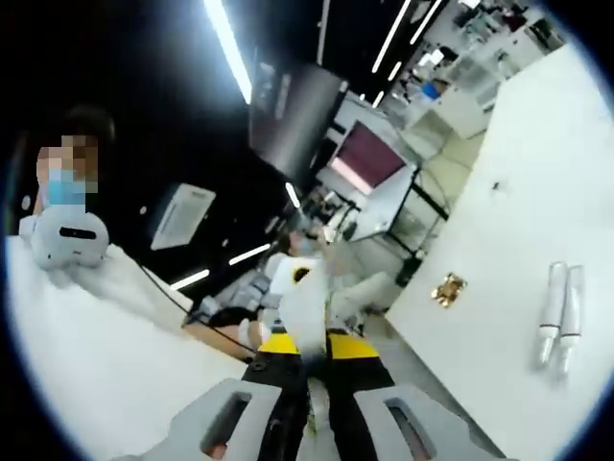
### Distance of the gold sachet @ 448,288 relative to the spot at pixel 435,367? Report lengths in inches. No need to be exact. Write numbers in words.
six inches

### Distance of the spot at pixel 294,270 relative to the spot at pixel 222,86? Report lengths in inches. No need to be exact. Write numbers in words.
ninety-seven inches

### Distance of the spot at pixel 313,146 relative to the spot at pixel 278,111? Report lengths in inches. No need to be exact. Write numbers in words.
seven inches

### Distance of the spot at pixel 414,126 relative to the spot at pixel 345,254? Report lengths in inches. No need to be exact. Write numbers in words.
one hundred two inches

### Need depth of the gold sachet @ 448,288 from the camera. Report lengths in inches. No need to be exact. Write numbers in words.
thirteen inches

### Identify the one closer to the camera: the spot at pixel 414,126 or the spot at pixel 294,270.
the spot at pixel 294,270

